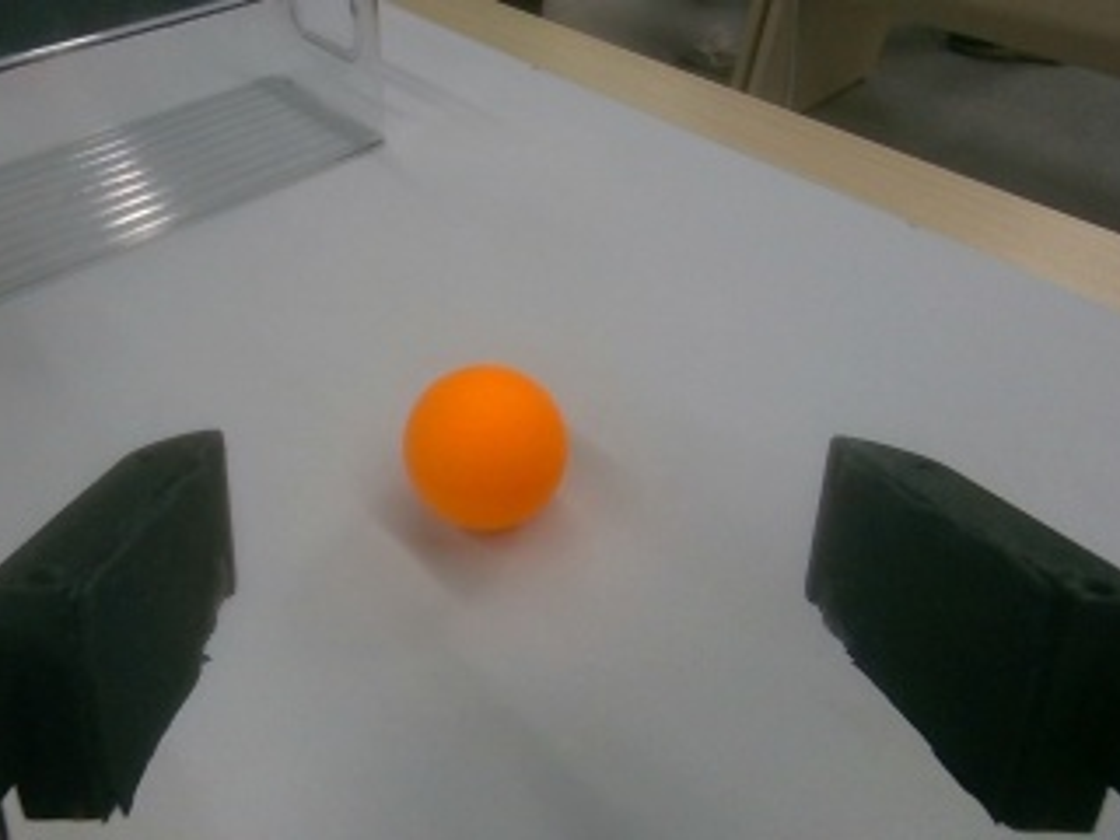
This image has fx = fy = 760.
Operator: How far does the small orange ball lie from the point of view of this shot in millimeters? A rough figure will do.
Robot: Its depth is about 174 millimeters.
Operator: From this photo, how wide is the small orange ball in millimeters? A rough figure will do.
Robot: Something like 39 millimeters.
